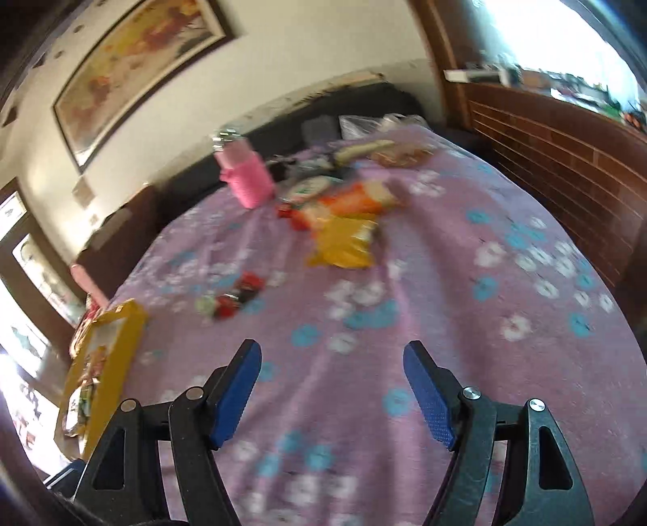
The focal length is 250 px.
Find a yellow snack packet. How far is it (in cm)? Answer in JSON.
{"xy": [344, 240], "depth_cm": 25.0}
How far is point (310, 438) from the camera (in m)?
0.15
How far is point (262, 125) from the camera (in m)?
1.42
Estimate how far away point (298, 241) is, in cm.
32.8
